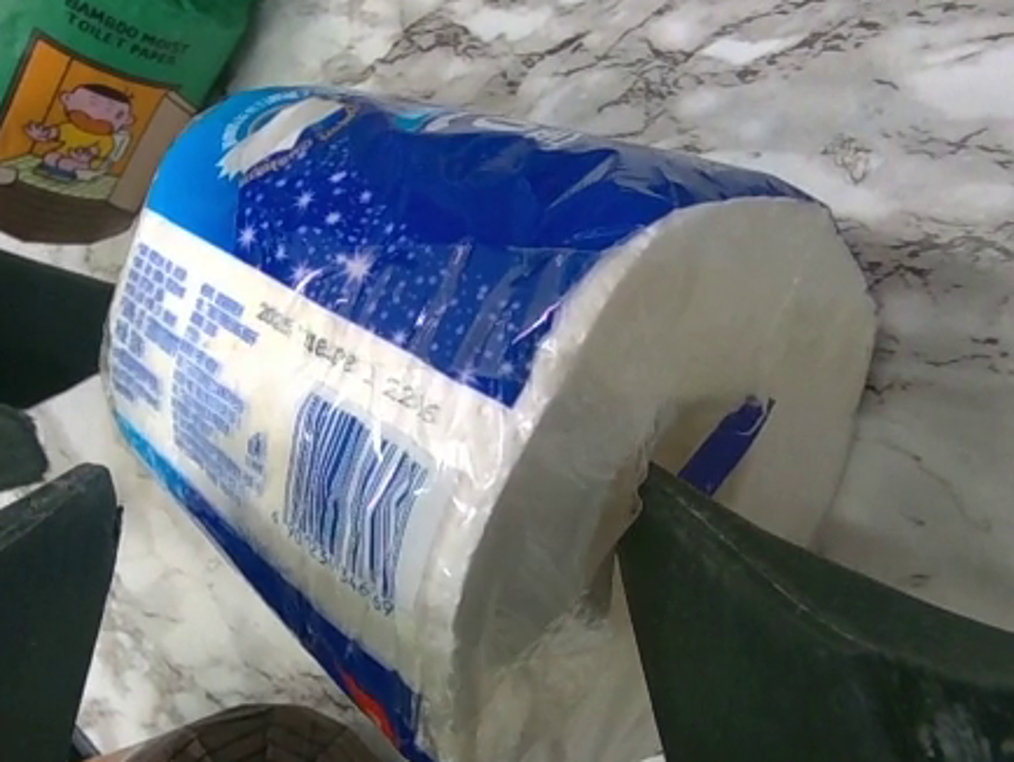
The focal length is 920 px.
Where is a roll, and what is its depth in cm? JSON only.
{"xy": [417, 335], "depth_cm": 12.1}
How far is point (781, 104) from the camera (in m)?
0.193
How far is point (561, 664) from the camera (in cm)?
12.9
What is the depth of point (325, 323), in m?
0.133
